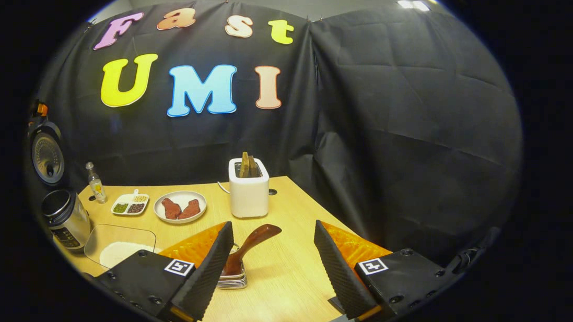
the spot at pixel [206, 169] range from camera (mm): 841
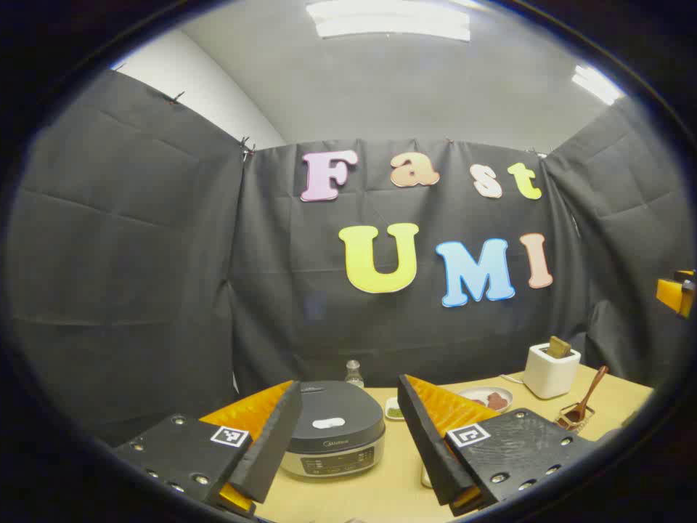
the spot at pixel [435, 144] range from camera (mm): 1166
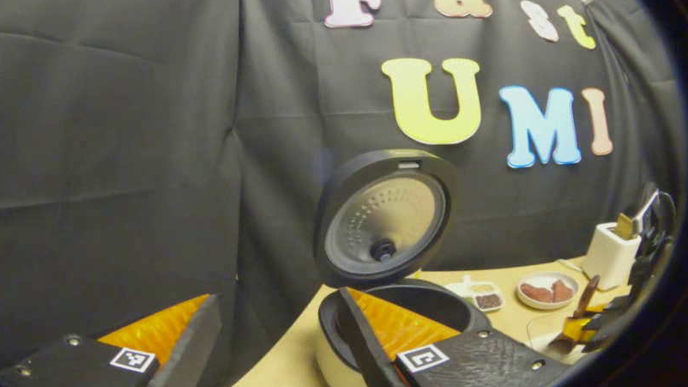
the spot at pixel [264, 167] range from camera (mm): 900
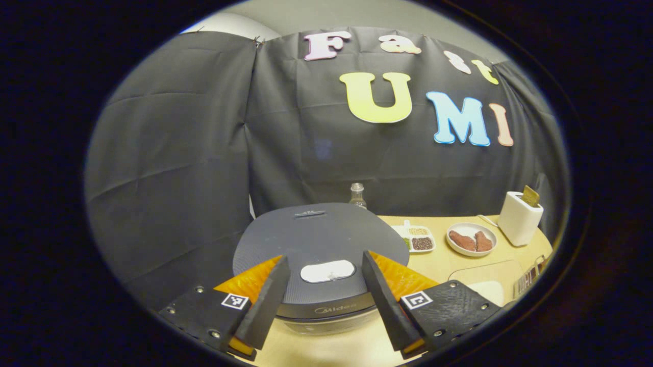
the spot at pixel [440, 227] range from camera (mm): 489
